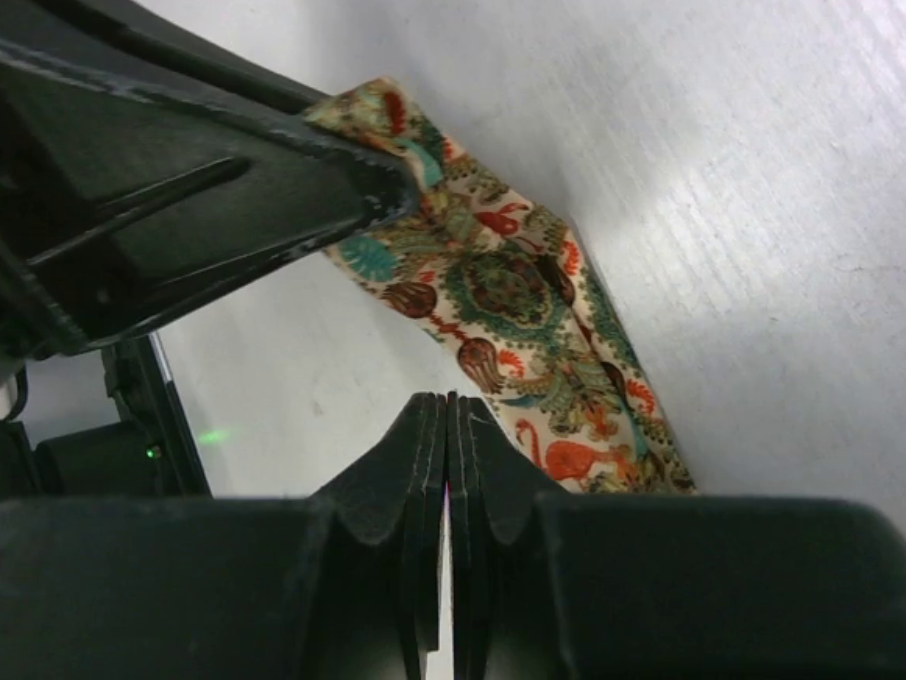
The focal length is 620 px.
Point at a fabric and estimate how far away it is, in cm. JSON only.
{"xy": [487, 270], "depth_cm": 16.5}
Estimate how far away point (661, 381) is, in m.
0.159
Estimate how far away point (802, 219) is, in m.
0.132
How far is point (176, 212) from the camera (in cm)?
13.0
